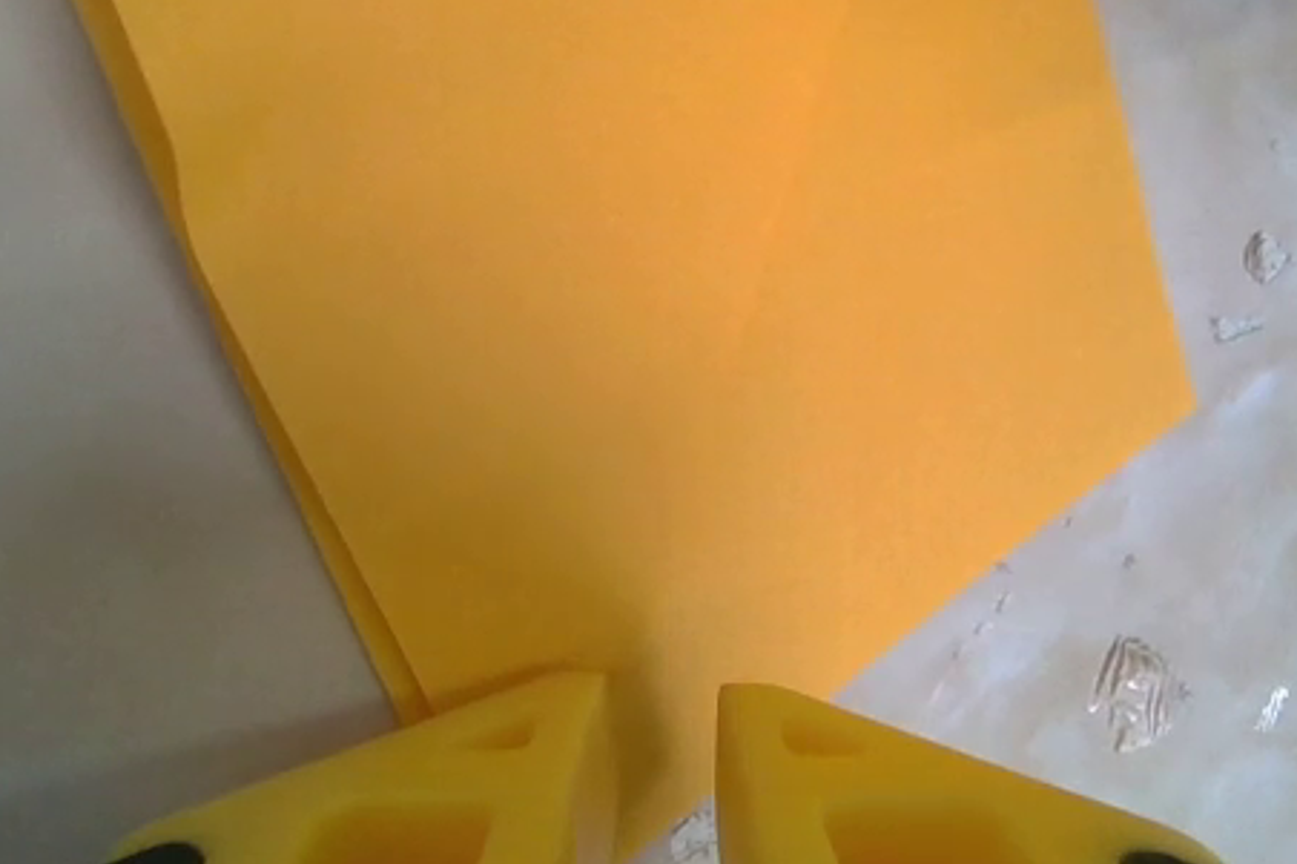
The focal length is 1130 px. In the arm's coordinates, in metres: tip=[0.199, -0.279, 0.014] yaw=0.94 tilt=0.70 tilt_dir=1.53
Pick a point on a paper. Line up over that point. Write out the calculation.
Paper: pixel (641, 162)
Going straight down, the gripper lands at: (633, 717)
Offset right in the image ≈ 0.001 m
Offset up in the image ≈ 0.048 m
Image right, in the arm's axes = (cos(yaw), sin(yaw)) = (cos(0.94), sin(0.94)) = (0.590, 0.808)
Image up, in the arm's axes = (-sin(yaw), cos(yaw)) = (-0.808, 0.590)
Move = offset right × image right + offset up × image up = 0.001 × (0.590, 0.808) + 0.048 × (-0.808, 0.590) = (-0.038, 0.029) m
Target = tip + move = (0.199, -0.279) + (-0.038, 0.029) = (0.161, -0.250) m
Distance to move = √((-0.038)² + 0.029²) = 0.048 m
Lined up before moving (within 0.02 m)? 0.048 ≥ 0.02, so no
